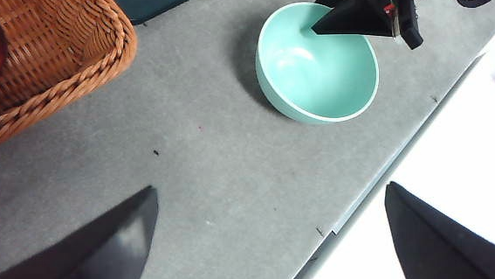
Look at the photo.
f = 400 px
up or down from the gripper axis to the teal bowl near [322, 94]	down
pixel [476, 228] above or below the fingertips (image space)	below
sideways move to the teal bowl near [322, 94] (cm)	4.9 right
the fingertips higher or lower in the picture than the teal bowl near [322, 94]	lower
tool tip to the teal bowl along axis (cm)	27.2
